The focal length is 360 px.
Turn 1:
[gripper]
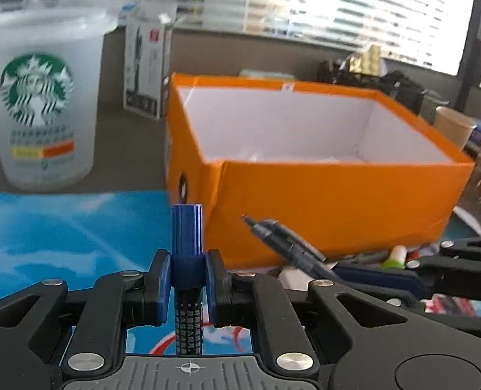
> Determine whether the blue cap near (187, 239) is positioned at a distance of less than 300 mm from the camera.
Yes.
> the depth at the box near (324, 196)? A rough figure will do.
262 mm.
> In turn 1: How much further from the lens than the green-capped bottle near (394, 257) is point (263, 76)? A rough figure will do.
244 mm.
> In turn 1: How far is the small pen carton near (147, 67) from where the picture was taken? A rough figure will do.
471 mm.
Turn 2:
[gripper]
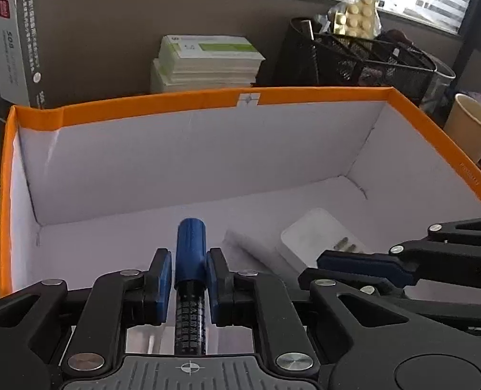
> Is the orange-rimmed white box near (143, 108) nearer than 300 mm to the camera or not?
Yes.
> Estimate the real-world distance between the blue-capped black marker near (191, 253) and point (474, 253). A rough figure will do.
130 mm.
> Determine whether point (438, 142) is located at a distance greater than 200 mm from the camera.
Yes.
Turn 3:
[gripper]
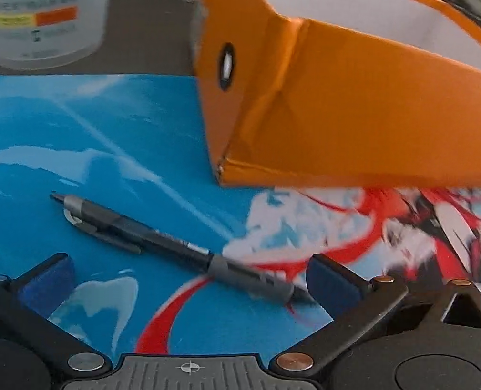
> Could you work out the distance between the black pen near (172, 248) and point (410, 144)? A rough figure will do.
145 mm.
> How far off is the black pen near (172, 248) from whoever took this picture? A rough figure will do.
159 mm.
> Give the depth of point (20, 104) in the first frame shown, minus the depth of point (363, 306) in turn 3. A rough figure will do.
181 mm.
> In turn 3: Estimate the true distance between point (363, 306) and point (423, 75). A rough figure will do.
128 mm.
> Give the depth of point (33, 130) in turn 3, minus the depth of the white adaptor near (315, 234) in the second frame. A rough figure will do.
-65 mm.
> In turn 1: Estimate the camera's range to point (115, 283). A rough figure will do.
91 mm.
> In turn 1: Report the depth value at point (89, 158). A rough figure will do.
366 mm.
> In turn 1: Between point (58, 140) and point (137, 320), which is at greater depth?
Point (58, 140).
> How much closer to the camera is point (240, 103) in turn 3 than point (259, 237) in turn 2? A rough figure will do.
105 mm.
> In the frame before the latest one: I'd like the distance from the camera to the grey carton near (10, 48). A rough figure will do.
218 mm.
